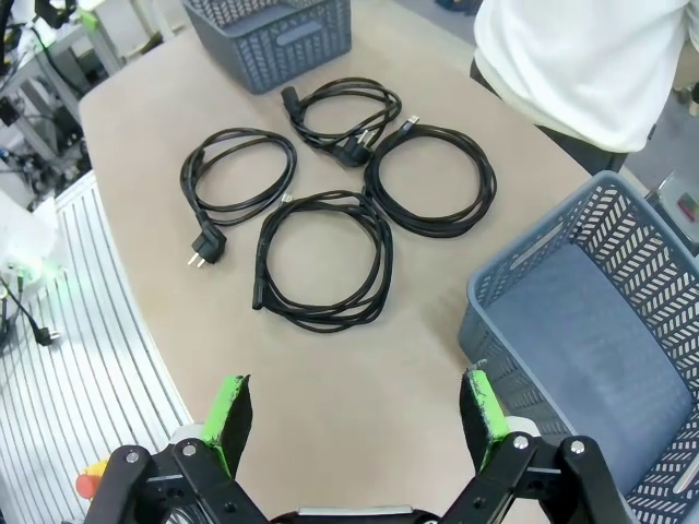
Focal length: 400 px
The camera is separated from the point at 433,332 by 410 millimeters.
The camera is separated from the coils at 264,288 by 428 millimeters.
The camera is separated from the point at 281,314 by 425 millimeters.
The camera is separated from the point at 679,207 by 937 millimeters.
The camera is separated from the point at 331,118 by 554 millimeters.
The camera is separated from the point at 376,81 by 579 millimeters.
